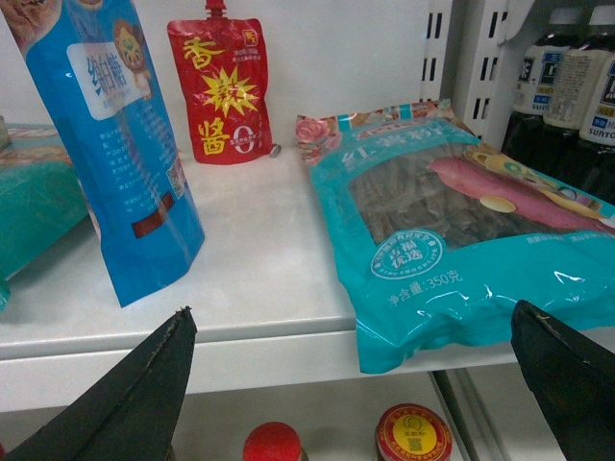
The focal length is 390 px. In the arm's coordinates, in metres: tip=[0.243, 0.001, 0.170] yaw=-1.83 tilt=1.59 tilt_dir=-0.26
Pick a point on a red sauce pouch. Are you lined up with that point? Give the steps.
Red sauce pouch: pixel (219, 91)
Going straight down, the gripper lands: below the picture
Offset right in the picture ≈ -0.111 m
Offset up in the picture ≈ 0.369 m
Picture right, in the arm's axes = (cos(yaw), sin(yaw)) = (cos(-1.83), sin(-1.83)) = (-0.256, -0.967)
Picture up, in the arm's axes = (-sin(yaw), cos(yaw)) = (0.967, -0.256)
Move = offset right × picture right + offset up × picture up = -0.111 × (-0.256, -0.967) + 0.369 × (0.967, -0.256) = (0.385, 0.013) m
Goal = tip + move = (0.243, 0.001) + (0.385, 0.013) = (0.628, 0.014) m
Length of the move = √(0.385² + 0.013²) = 0.385 m
Lined up (within 0.02 m)? 0.385 ≥ 0.02, so no
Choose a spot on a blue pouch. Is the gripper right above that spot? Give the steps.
Blue pouch: pixel (120, 144)
Going straight down, the gripper lands: below the picture
Offset right in the picture ≈ -0.109 m
Offset up in the picture ≈ 0.123 m
Picture right, in the arm's axes = (cos(yaw), sin(yaw)) = (cos(-1.83), sin(-1.83)) = (-0.256, -0.967)
Picture up, in the arm's axes = (-sin(yaw), cos(yaw)) = (0.967, -0.256)
Move = offset right × picture right + offset up × picture up = -0.109 × (-0.256, -0.967) + 0.123 × (0.967, -0.256) = (0.147, 0.074) m
Goal = tip + move = (0.243, 0.001) + (0.147, 0.074) = (0.390, 0.075) m
Length of the move = √(0.147² + 0.074²) = 0.165 m
Lined up (within 0.02 m)? 0.165 ≥ 0.02, so no
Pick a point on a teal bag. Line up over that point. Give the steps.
Teal bag: pixel (452, 231)
Going straight down, the gripper lands: below the picture
Offset right in the picture ≈ 0.071 m
Offset up in the picture ≈ 0.124 m
Picture right, in the arm's axes = (cos(yaw), sin(yaw)) = (cos(-1.83), sin(-1.83)) = (-0.256, -0.967)
Picture up, in the arm's axes = (-sin(yaw), cos(yaw)) = (0.967, -0.256)
Move = offset right × picture right + offset up × picture up = 0.071 × (-0.256, -0.967) + 0.124 × (0.967, -0.256) = (0.102, -0.100) m
Goal = tip + move = (0.243, 0.001) + (0.102, -0.100) = (0.345, -0.099) m
Length of the move = √(0.102² + (-0.100)²) = 0.143 m
Already lined up (within 0.02 m)? 0.143 ≥ 0.02, so no
